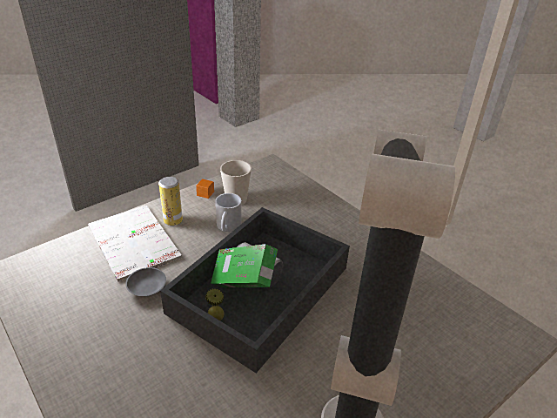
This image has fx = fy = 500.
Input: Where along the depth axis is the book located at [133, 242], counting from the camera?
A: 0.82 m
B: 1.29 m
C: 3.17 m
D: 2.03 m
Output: B
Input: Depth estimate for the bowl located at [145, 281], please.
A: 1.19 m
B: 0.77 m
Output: A
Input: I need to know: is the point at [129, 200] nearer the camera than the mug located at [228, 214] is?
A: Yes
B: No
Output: B
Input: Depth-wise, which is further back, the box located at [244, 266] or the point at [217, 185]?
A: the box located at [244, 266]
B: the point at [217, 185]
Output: B
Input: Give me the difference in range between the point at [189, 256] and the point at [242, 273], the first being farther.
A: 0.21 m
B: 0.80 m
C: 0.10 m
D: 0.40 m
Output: A
